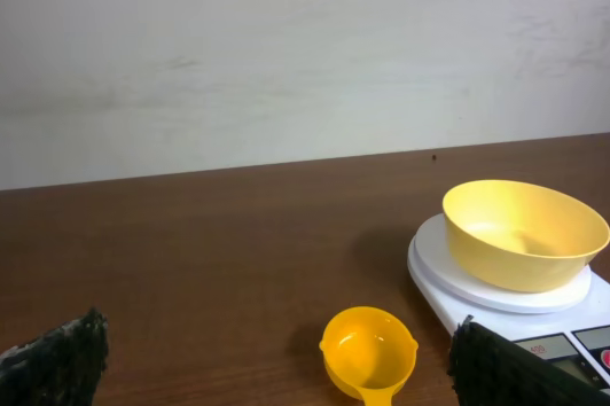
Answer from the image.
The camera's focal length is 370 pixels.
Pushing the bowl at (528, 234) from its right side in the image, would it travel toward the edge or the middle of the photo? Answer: The middle
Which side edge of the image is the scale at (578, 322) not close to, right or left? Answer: Left
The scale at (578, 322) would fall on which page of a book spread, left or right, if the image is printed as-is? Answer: Right
